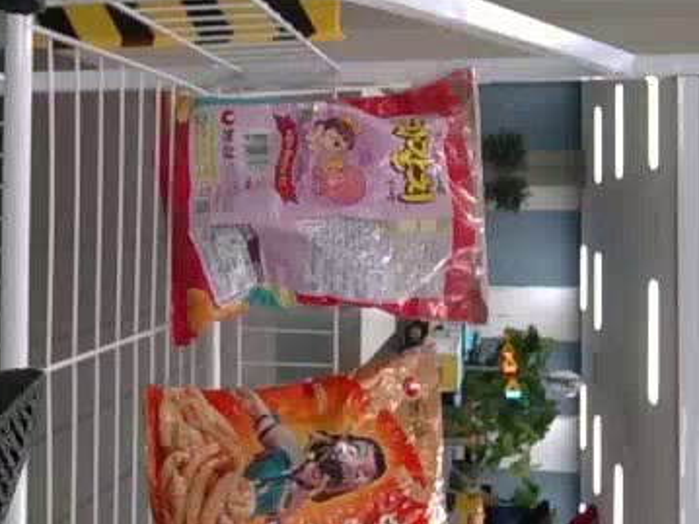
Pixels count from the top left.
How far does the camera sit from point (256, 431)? 52.7 centimeters.
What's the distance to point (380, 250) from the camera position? 50.9 centimeters.
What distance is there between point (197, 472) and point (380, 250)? 18.5 centimeters.
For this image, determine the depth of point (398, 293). 52.3 centimeters.
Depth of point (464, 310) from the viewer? 53.6 centimeters.
